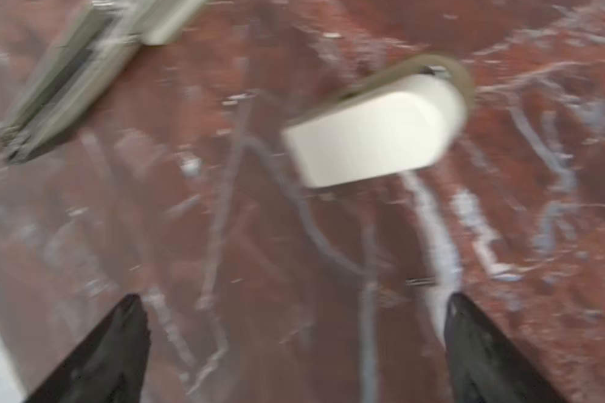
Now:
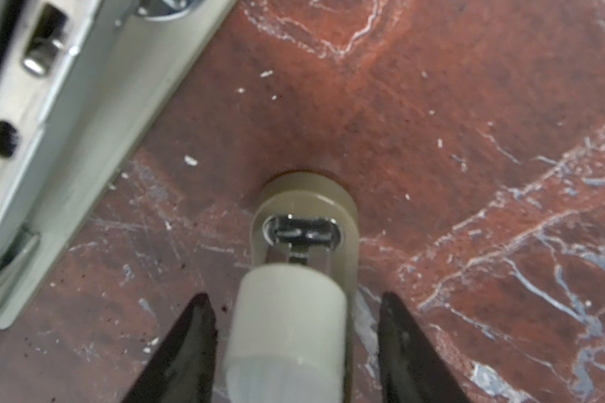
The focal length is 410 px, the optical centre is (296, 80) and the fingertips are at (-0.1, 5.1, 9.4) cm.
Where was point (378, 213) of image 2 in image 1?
[426, 26]
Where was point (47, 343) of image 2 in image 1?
[169, 77]
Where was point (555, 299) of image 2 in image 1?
[541, 143]
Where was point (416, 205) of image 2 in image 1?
[454, 26]
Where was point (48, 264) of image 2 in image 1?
[197, 3]
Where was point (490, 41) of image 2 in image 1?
out of view
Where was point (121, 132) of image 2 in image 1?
out of view
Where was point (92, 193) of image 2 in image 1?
out of view
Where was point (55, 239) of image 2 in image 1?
out of view
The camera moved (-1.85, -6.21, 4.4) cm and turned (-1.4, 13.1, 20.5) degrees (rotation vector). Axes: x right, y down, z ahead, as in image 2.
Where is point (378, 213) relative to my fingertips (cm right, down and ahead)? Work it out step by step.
Same point in image 1: (426, 26)
Lens distortion: small
Corrected for the turn = (426, 26) rotated by (1.4, -13.1, -20.5) degrees = (303, -6)
Disparity in y = -6 − 213 = -219 px
Pixels from centre = -6 − 80 = -86 px
Depth = (focal length × move down − pixels from centre × move ahead) / disparity = (410 × (-6.21) − (-86) × 4.4) / (-219) = (-2546.1 − (-378.4)) / (-219) = -2167.7 / (-219) = 9.9 cm
Right of the camera ≈ 2.0 cm
Down from the camera ≈ 3.0 cm
Offset = (right, down, depth) − fingertips = (2.0, 3.0, 9.9) − (-0.1, 5.1, 9.4) = (2.1, -2.1, 0.5) cm
Is that point where the fingertips would close? maybe
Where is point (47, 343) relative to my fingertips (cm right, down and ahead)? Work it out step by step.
Same point in image 1: (169, 77)
Lens distortion: small, but non-square pixels can throw off triangulation
Depth ≈ 14.5 cm
Right of the camera ≈ -8.8 cm
Down from the camera ≈ 8.7 cm
Offset = (right, down, depth) − fingertips = (-8.8, 8.7, 14.5) − (-0.1, 5.1, 9.4) = (-8.7, 3.6, 5.1) cm
Is that point where the fingertips would close? no
